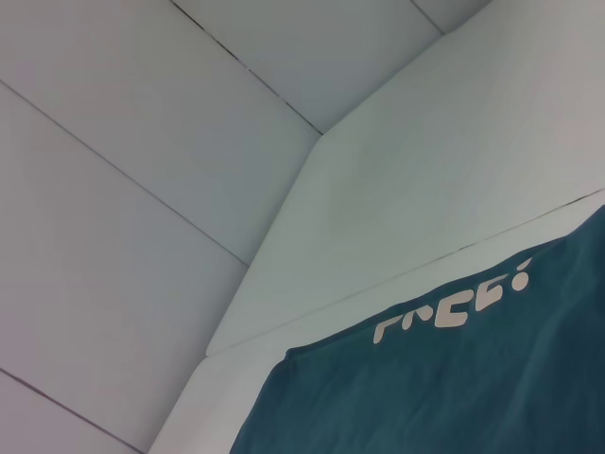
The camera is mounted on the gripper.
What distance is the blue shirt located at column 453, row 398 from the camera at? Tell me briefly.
Maybe 40.6 cm.
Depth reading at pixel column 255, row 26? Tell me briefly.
113.5 cm.
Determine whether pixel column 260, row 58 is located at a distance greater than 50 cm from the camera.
yep
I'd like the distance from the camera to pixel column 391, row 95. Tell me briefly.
Its depth is about 105.9 cm.
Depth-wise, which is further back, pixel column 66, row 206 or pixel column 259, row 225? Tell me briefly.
It's pixel column 259, row 225.
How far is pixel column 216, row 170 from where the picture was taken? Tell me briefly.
Close to 114.4 cm.
